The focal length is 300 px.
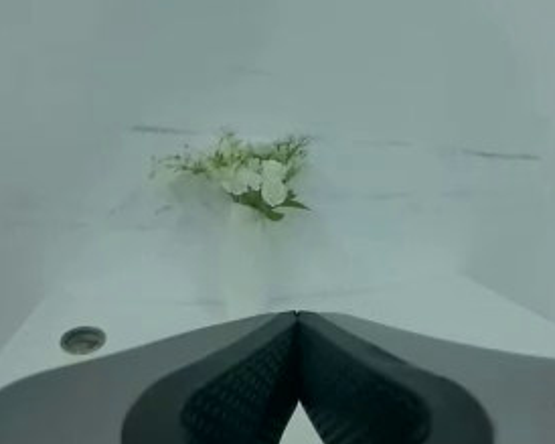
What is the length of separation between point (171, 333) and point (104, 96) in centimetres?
38.9

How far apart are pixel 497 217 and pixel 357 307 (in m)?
0.465

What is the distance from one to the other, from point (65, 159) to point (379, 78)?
58.5cm

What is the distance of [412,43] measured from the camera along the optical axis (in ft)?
1.702

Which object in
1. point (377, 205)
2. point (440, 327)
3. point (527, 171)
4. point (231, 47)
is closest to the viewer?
point (231, 47)

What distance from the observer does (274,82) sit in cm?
48.6

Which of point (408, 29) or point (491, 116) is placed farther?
point (491, 116)

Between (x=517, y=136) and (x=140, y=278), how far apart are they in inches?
36.95

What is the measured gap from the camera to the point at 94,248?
50.0cm

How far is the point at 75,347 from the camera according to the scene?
40.0 cm

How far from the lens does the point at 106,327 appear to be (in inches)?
18.03

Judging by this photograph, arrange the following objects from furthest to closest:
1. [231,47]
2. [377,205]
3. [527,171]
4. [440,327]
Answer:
[527,171]
[377,205]
[440,327]
[231,47]

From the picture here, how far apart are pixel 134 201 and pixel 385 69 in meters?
0.524

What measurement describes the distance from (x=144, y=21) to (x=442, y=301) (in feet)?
2.531

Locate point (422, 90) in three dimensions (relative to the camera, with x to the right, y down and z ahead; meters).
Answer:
(0.303, -0.267, 0.552)

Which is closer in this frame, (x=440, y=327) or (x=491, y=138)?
(x=440, y=327)

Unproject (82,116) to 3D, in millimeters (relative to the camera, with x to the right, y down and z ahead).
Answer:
(-322, -157, 436)

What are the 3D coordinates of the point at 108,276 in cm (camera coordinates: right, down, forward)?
(-29.6, 10.4, 51.9)

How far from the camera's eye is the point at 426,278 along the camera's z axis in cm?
68.2

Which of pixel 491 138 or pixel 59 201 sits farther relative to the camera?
pixel 491 138

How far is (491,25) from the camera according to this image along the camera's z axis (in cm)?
54.9

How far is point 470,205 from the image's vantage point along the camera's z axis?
661mm

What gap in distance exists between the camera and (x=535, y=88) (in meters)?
0.631
